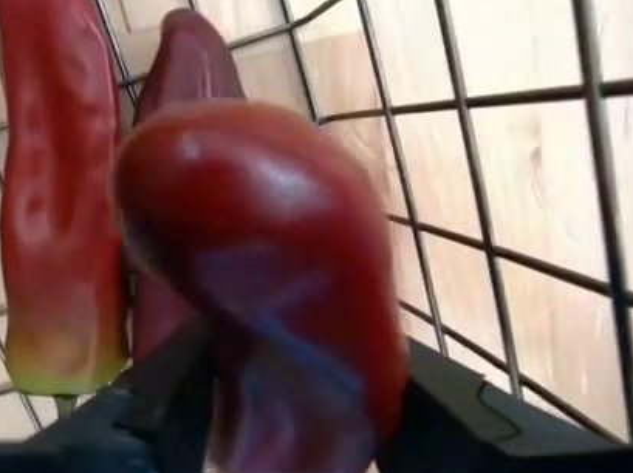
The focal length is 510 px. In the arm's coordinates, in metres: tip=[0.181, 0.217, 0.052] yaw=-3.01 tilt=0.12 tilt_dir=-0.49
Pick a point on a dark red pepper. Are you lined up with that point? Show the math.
Dark red pepper: at (268, 283)
Where the gripper would land: (292, 337)
Gap right in the picture ≈ -0.004 m
Gap up in the picture ≈ 0.025 m
Picture right, in the arm's axes = (cos(yaw), sin(yaw)) = (cos(-3.01), sin(-3.01)) = (-0.991, -0.131)
Picture up, in the arm's axes = (-sin(yaw), cos(yaw)) = (0.131, -0.991)
Move = gap right × picture right + gap up × picture up = -0.004 × (-0.991, -0.131) + 0.025 × (0.131, -0.991) = (0.007, -0.024) m
Target = tip + move = (0.181, 0.217) + (0.007, -0.024) = (0.188, 0.193) m
Distance to move = √(0.007² + (-0.024)²) = 0.025 m
Lined up (within 0.02 m)? 0.025 ≥ 0.02, so no
